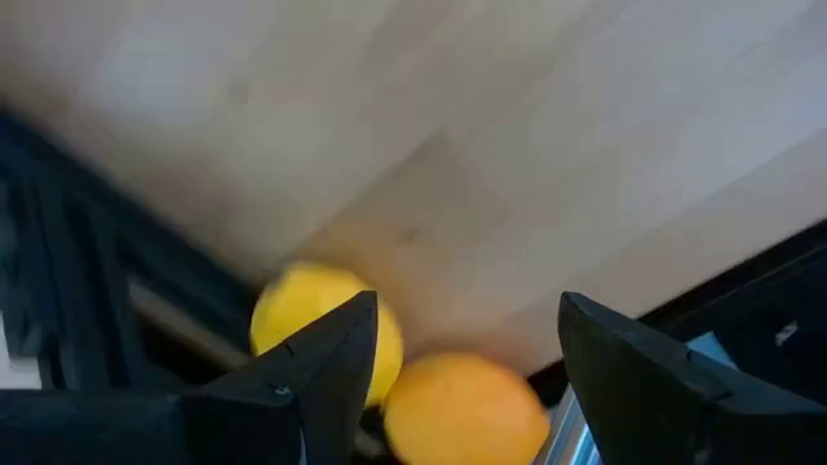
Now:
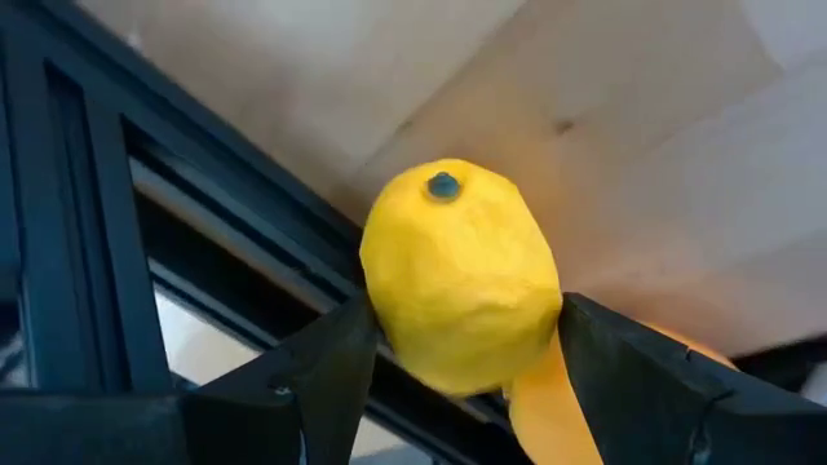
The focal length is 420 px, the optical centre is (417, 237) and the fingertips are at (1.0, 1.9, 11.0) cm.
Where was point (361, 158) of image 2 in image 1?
[279, 250]
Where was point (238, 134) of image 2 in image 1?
[194, 239]
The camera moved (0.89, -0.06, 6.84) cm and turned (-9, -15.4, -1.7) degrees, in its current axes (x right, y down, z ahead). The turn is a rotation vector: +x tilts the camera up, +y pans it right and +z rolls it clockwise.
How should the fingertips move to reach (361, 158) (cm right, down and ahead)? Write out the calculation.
Match in image 1: (279, 250)
Lens distortion: small
Without the rotation = (279, 250) rotated by (9, 15.4, 1.7) degrees = (397, 182)
Shift in x = 397 - 361 = 36 px
Pixels from centre = 397 - 417 = -20 px
Depth = (focal length × move right - pixels from centre × move ahead) / shift = (420 × 0.89 - (-20) × 6.84) / 36 = (373.8 - (-136.8)) / 36 = 510.6 / 36 = 14.2 cm
Right of the camera = (x - centre x) × depth / focal length = (361 - 417) × 14.2 / 420 = -1.9 cm
Down from the camera = (y - centre y) × depth / focal length = (158 - 237) × 14.2 / 420 = -2.7 cm
From the fingertips = (right, down, depth) - fingertips = (-1.9, -2.7, 14.2) - (1.0, 1.9, 11.0) = (-2.9, -4.6, 3.2) cm
Would closing now pinch that exact spot? no
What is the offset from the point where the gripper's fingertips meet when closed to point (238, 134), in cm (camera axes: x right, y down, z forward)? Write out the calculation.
Match in image 1: (194, 239)
Lens distortion: small
Without the rotation = (194, 239) rotated by (9, 15.4, 1.7) degrees = (323, 171)
Shift in x = 323 - 238 = 85 px
Pixels from centre = 323 - 417 = -94 px
Depth = (focal length × move right - pixels from centre × move ahead) / shift = (420 × 0.89 - (-94) × 6.84) / 85 = (373.8 - (-642.96)) / 85 = 1016.76 / 85 = 12.0 cm
Right of the camera = (x - centre x) × depth / focal length = (238 - 417) × 12.0 / 420 = -5.1 cm
Down from the camera = (y - centre y) × depth / focal length = (134 - 237) × 12.0 / 420 = -2.9 cm
From the fingertips = (right, down, depth) - fingertips = (-5.1, -2.9, 12.0) - (1.0, 1.9, 11.0) = (-6.1, -4.8, 1.0) cm
Would closing now pinch that exact spot? no
